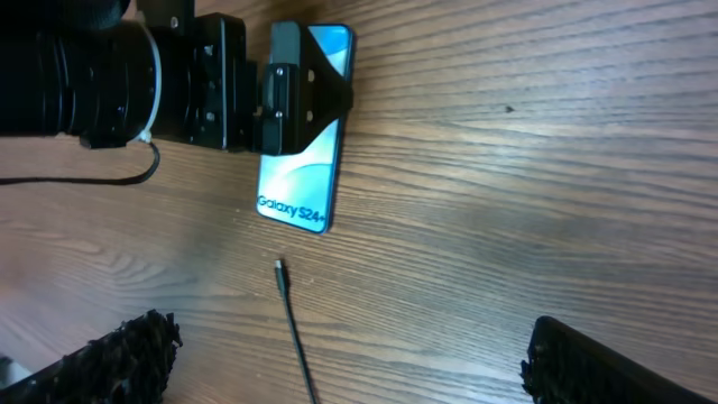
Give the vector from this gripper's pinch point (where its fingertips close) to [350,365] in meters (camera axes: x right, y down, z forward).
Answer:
(-0.004, 0.102, 0.207)

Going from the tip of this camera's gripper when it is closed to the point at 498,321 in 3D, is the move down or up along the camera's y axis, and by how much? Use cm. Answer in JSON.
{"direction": "down", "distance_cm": 4.6}

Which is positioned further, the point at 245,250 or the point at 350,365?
the point at 245,250

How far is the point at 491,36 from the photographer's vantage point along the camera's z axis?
0.22 m

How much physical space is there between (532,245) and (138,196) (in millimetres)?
406

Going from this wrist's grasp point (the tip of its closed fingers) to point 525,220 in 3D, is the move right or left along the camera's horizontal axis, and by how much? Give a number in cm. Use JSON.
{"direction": "right", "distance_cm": 10.6}

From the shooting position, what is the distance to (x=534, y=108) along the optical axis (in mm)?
217

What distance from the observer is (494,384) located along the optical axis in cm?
24.7

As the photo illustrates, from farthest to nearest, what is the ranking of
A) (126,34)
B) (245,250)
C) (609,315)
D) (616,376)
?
1. (245,250)
2. (609,315)
3. (126,34)
4. (616,376)

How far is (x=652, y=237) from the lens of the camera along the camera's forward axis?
0.648 ft

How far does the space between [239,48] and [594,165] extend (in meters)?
0.20

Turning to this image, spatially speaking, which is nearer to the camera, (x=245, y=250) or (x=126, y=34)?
(x=126, y=34)

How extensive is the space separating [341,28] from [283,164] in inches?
4.42

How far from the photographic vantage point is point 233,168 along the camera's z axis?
33.8 cm

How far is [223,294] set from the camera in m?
0.36

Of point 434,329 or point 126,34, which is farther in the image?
point 434,329

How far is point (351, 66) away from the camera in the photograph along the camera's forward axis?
264mm

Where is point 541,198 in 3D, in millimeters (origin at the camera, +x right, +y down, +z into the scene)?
(113, -1, 221)

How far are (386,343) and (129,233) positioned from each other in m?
0.34

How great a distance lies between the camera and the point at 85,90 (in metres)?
0.15

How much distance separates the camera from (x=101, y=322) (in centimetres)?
48.9

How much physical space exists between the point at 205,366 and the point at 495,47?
40.7 centimetres

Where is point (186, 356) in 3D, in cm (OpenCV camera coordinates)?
(-19.0, 17.6, 40.6)

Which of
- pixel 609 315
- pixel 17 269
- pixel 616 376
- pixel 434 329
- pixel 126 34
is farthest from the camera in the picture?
pixel 17 269

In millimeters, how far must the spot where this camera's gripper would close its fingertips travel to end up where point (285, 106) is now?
129

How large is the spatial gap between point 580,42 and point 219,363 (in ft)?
1.36

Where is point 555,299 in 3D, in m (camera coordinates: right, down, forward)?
(0.124, 0.061, 0.224)
